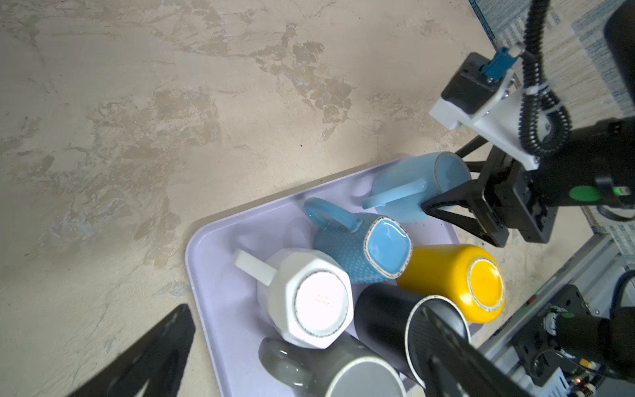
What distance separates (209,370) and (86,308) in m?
0.133

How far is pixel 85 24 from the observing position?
0.279 m

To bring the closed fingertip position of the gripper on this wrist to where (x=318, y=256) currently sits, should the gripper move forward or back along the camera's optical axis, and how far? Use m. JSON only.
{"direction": "forward", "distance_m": 0.093}

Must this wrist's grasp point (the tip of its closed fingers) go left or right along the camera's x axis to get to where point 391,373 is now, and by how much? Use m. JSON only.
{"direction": "right", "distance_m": 0.065}

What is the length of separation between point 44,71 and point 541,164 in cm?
51.8

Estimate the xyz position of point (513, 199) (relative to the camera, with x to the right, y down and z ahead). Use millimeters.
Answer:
(178, 6, 192)

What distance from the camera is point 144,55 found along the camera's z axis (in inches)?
11.46

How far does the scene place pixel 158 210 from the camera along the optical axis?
0.254 metres

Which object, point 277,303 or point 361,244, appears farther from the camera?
point 361,244

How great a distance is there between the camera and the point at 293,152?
32.0 centimetres

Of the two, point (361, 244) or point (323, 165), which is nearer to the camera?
point (361, 244)

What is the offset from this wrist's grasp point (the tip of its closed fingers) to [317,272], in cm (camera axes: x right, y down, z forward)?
(0.8, 0.8, 8.0)

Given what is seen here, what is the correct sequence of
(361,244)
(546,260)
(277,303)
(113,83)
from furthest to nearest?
(546,260) → (113,83) → (361,244) → (277,303)

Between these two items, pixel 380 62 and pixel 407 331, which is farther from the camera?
pixel 380 62

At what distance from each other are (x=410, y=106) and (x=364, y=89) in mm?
96

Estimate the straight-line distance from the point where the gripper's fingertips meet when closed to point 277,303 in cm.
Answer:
8.8

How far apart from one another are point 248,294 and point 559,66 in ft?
2.544

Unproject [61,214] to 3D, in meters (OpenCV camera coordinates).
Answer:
(-0.253, 0.022, 0.228)

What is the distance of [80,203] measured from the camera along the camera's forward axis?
0.235 m

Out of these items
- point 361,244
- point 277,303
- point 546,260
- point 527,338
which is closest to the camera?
point 277,303

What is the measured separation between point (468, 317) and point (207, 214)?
1.007ft

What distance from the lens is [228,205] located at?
27.7cm

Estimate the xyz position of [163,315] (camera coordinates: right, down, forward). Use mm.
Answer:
(-150, 121, 233)

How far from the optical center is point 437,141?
16.07 inches

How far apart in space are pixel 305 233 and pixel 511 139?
0.224m

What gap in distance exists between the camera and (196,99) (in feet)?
0.975

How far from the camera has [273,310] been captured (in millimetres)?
181
